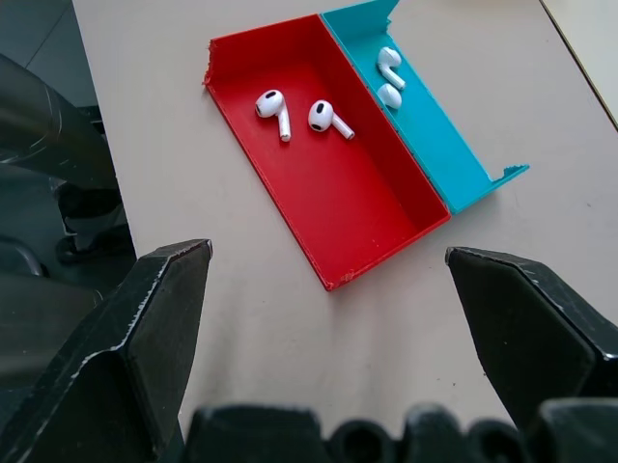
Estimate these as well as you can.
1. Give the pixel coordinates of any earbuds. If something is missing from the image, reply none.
[272, 108]
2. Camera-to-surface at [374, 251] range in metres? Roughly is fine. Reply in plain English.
The estimated depth of the surface at [374, 251] from the camera is 0.22 m.
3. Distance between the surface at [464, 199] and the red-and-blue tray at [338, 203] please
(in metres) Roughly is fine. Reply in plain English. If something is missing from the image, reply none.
The real-world distance between the surface at [464, 199] and the red-and-blue tray at [338, 203] is approximately 0.09 m.
